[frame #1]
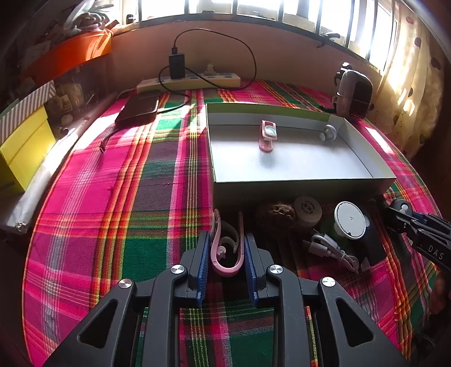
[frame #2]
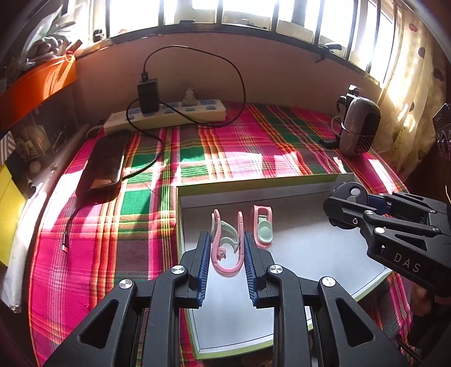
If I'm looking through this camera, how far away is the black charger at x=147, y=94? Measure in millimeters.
273 mm
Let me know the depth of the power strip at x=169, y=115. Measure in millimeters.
296 mm
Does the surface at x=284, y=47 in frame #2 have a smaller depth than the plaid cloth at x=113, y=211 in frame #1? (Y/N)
N
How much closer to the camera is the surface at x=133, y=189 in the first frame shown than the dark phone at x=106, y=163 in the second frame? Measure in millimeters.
55 mm
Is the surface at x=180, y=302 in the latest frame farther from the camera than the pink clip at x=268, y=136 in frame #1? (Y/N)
N
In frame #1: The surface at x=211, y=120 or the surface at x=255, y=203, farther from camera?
The surface at x=211, y=120
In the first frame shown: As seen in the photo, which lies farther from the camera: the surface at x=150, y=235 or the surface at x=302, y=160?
The surface at x=302, y=160
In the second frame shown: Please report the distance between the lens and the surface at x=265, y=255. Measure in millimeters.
91 mm
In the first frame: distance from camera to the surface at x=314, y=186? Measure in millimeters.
133 mm
